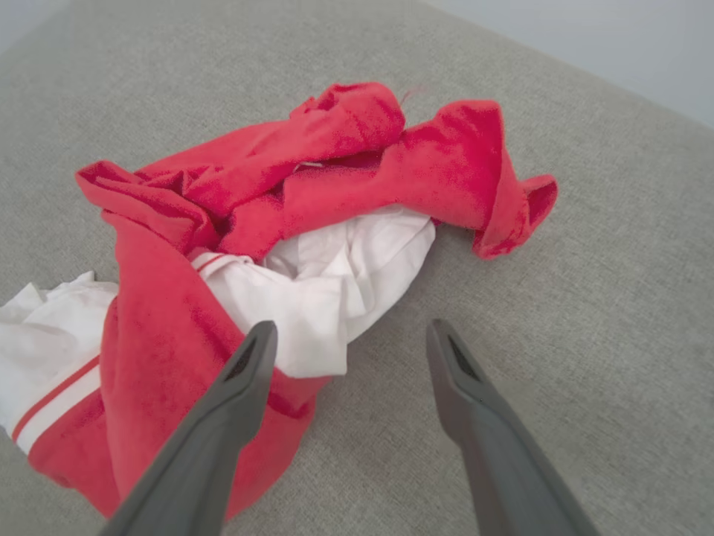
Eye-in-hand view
Operator: What's the distance from my viewpoint to the tucked-in white sleeve located at column 328, row 290?
A) 6 cm
B) 13 cm
Robot: B
Operator: What's the distance from my viewpoint to the spot at column 317, row 69?
A) 51 cm
B) 15 cm
C) 95 cm
D) 28 cm
Robot: D
Operator: What's the distance from my viewpoint to the spot at column 234, row 261?
A) 14 cm
B) 27 cm
Robot: A
Operator: What's the distance from my viewpoint to the spot at column 1, row 114?
A) 20 cm
B) 30 cm
Robot: B
